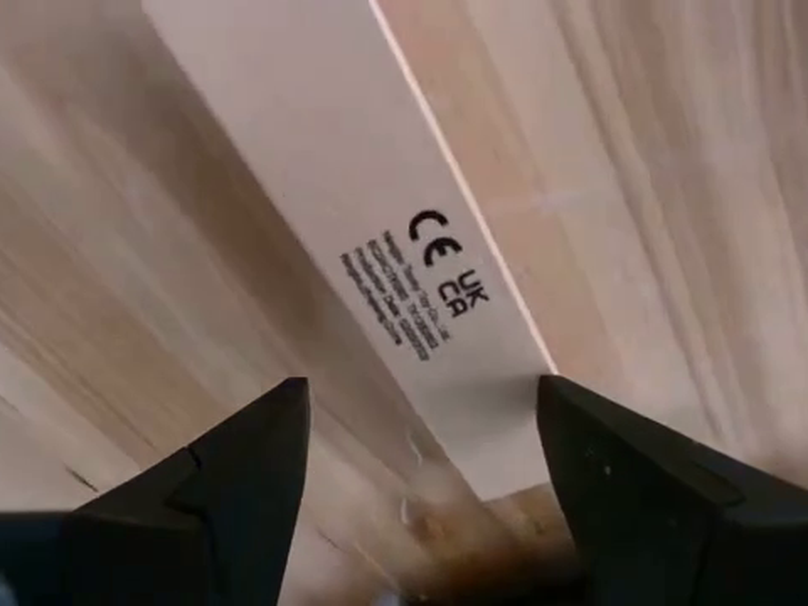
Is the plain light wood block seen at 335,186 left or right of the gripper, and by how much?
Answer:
Left: 1.8cm.
